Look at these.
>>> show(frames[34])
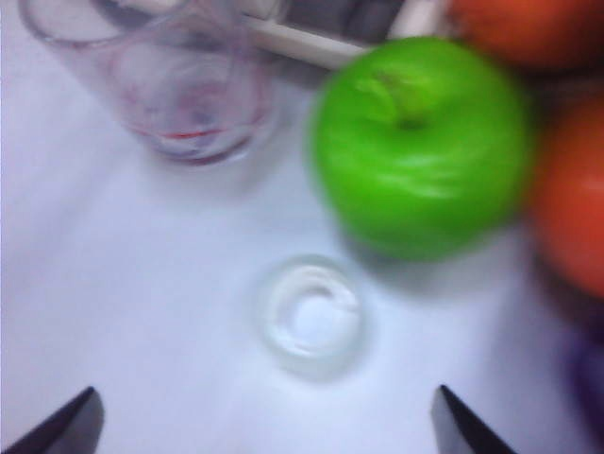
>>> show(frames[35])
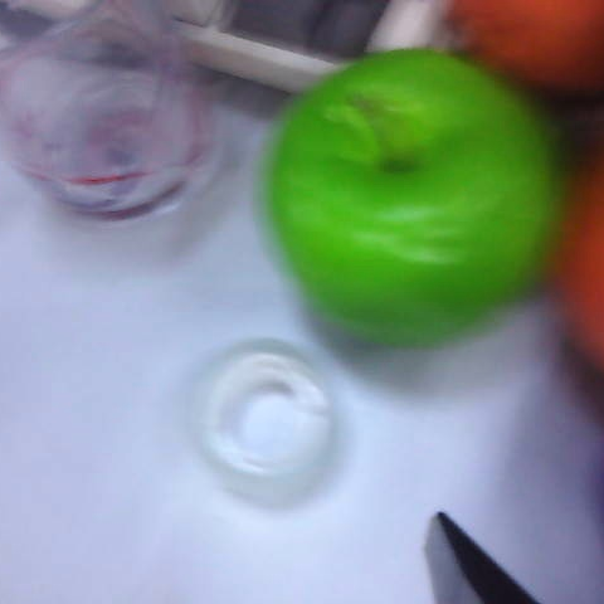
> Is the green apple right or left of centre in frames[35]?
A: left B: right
B: right
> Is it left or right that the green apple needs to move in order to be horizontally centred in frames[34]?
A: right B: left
B: left
